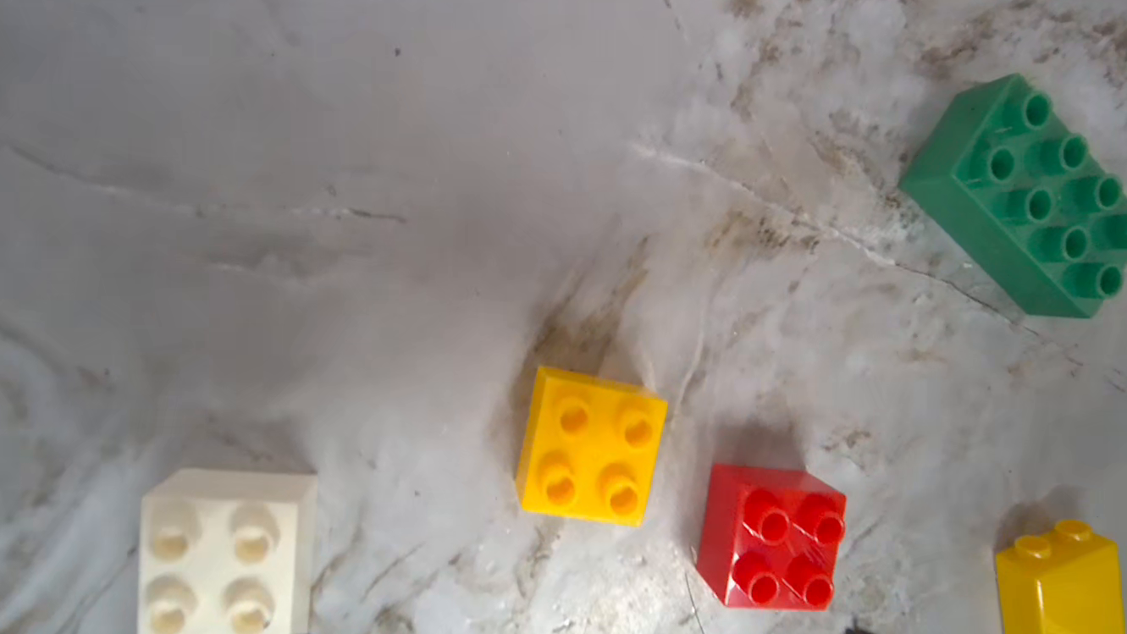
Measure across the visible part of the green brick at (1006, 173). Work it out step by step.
Actual size ≈ 6.7 cm
Edges: (945, 112), (1120, 287)
Apparent size = √((1120 − 945)² + (287 − 112)²) = 247 px
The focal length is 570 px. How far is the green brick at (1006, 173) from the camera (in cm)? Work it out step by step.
Distance = focal length × actual size ÷ apparent size = 570 × 6.7 ÷ 247 = 15.5 cm
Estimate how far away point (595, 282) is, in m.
0.15
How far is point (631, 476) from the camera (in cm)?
14.3
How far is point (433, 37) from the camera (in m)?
0.14
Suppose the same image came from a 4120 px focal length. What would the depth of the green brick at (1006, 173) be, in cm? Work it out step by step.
Distance = focal length × actual size ÷ apparent size = 4120 × 6.7 ÷ 247 = 111.8 cm
